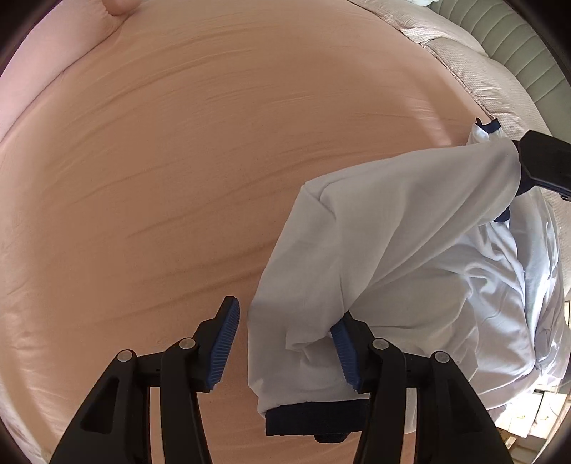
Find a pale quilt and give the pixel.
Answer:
[482,64]

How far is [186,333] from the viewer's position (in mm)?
141

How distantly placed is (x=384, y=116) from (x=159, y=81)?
0.889 ft

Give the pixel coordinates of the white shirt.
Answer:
(393,250)

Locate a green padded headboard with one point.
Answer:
[507, 39]

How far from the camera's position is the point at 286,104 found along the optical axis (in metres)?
0.185

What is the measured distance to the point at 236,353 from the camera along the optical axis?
0.139 metres

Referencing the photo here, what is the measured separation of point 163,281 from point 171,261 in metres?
0.017

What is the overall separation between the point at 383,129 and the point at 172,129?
20.9cm

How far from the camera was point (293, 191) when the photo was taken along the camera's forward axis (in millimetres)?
164

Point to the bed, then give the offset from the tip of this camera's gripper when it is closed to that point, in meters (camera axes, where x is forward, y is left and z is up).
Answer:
(178, 161), offset (0.037, 0.088, 0.104)

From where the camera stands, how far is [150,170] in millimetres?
165

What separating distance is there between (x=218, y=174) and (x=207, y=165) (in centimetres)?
1.4

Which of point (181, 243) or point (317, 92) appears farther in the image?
point (317, 92)

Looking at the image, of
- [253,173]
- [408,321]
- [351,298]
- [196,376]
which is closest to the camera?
[196,376]

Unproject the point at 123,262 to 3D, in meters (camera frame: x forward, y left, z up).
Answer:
(0.148, 0.130, -0.017)

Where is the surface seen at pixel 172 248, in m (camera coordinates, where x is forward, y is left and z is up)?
(0.153, 0.082, -0.005)

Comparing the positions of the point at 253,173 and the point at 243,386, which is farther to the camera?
the point at 253,173

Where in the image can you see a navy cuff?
(311,419)

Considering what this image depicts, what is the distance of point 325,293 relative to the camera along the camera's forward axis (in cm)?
10.2

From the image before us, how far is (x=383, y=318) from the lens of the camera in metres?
0.130

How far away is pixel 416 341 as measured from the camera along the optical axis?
129mm
